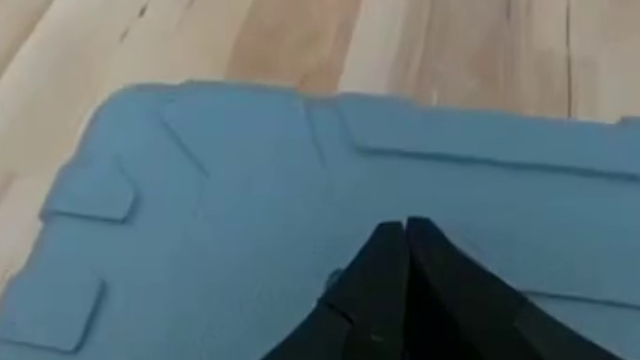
**Question:** Camera-to-point at x=568, y=95 range (mm)?
**Answer:** about 181 mm

**Question:** Which would the camera see as farther away: the point at x=15, y=28 or the point at x=637, y=325?
**Answer:** the point at x=15, y=28

**Question:** Find the distance between the point at x=467, y=43 and the camera. (Unit: mm)
**Answer:** about 196 mm

**Question:** So how far away from us is the point at x=622, y=69 in this picture (mm)?
**Answer:** about 183 mm

**Question:** Which would the camera see as farther away: the point at x=609, y=261 or the point at x=537, y=113?
**Answer:** the point at x=537, y=113

**Question:** Please determine how far apart the point at x=622, y=69 and the point at x=568, y=95 are. (Unit: mm)
**Answer:** about 21 mm

